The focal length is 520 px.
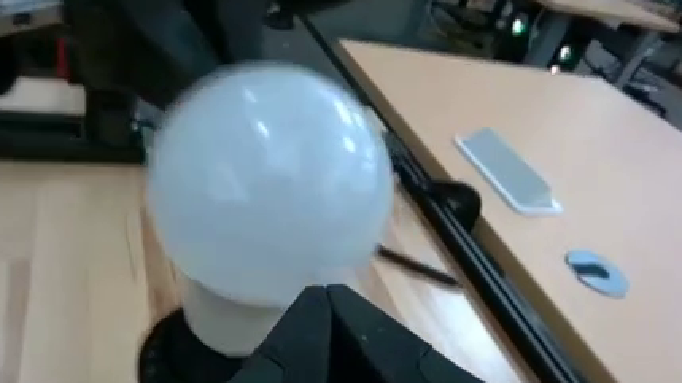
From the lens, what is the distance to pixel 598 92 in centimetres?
122.3

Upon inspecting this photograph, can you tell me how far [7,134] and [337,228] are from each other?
50.8cm

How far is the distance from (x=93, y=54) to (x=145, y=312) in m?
0.28

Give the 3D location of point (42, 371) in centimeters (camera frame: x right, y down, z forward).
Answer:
(-20.6, 12.4, 33.2)

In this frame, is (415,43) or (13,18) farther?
(415,43)

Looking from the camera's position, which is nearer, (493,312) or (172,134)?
(172,134)

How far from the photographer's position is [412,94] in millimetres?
916

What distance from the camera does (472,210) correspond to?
0.65m

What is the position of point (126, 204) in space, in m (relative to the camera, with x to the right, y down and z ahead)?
(-0.211, 0.012, 0.491)

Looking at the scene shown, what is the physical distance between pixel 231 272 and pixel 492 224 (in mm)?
576

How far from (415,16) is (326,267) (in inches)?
148.65

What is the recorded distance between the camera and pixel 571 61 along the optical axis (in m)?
3.16

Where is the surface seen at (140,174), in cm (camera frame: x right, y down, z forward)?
(-21.3, -1.9, 53.4)

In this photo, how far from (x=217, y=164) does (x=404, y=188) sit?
57.0 centimetres

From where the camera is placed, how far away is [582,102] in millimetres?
1139

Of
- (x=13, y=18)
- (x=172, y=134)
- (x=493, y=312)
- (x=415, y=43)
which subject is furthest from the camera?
(x=415, y=43)

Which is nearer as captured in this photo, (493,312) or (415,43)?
(493,312)

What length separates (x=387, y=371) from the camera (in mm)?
67

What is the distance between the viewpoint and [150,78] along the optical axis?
17.4 centimetres

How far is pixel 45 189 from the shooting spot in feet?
1.55

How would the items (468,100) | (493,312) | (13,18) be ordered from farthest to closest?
(468,100) > (493,312) > (13,18)

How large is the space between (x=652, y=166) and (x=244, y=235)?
1021 millimetres

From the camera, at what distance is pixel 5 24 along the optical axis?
157 millimetres
